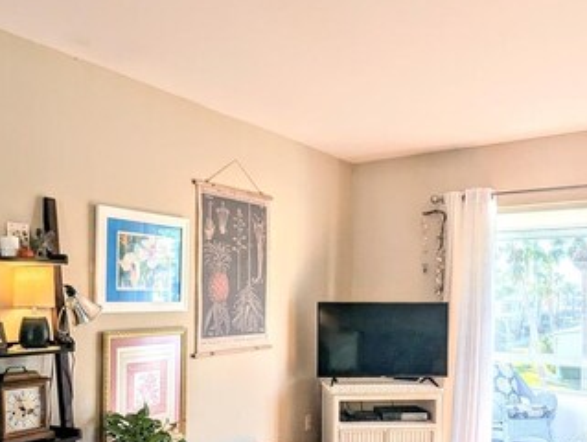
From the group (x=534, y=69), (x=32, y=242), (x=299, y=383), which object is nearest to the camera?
(x=32, y=242)

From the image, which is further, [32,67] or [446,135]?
[446,135]

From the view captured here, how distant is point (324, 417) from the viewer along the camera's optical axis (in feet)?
13.6

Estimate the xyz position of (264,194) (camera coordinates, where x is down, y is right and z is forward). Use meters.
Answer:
(-0.16, -0.21, 3.98)

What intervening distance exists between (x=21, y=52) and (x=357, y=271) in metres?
3.16

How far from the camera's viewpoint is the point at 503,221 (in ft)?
14.6

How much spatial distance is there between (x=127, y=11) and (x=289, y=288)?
2.35 m

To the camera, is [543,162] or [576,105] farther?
[543,162]

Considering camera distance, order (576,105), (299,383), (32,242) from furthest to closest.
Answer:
(299,383) > (576,105) > (32,242)

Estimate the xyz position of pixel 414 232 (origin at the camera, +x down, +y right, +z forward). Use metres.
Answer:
(0.12, 0.96, 4.70)

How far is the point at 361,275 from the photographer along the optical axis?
493cm

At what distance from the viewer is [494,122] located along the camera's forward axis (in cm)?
391

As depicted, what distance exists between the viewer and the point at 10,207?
2.46 metres

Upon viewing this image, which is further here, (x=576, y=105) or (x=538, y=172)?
(x=538, y=172)

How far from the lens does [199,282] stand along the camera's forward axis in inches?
132

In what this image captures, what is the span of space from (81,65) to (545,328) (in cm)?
350

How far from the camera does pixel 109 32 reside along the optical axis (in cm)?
256

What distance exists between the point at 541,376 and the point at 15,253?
12.0 ft

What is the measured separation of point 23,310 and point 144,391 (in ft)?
2.63

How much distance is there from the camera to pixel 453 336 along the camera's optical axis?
4.28 m

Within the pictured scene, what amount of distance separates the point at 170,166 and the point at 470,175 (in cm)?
237

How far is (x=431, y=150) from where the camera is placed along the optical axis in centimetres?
465

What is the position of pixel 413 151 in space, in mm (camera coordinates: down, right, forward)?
(-511, 924, 4704)
